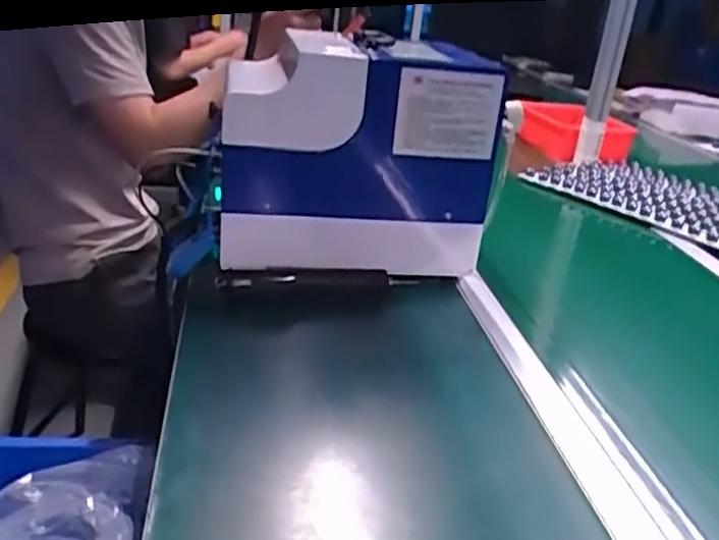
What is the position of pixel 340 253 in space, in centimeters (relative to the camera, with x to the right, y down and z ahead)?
(-2.3, -2.0, 84.2)

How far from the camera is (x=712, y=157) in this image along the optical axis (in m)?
1.632

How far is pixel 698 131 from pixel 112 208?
139.5 centimetres

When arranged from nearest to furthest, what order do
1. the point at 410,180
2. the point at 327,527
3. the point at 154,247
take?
the point at 327,527 < the point at 410,180 < the point at 154,247

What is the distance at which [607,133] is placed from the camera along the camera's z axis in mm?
1391

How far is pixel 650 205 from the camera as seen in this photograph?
1.202 meters

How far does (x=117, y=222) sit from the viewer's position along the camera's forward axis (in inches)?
46.33

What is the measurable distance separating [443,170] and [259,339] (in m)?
0.281

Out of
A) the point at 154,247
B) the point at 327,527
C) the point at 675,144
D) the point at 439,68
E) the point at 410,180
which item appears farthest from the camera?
the point at 675,144

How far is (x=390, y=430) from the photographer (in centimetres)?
65.2

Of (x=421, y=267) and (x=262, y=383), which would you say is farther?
(x=421, y=267)

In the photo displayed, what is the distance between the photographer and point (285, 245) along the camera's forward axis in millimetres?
818

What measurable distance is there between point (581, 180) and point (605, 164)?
0.442ft

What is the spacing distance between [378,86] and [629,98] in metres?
1.379

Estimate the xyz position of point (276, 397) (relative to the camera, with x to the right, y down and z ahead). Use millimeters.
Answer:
(-86, 132, 725)

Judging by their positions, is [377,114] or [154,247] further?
[154,247]

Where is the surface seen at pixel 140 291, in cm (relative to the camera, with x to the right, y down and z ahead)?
(-35.8, 3.6, 114.6)

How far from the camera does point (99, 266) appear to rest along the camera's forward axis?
3.765ft

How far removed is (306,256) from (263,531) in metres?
0.382

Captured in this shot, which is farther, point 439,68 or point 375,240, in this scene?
point 375,240

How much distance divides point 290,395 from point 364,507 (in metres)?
0.208

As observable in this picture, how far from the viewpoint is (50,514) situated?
54.0cm

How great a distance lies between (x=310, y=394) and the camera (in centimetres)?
73.2
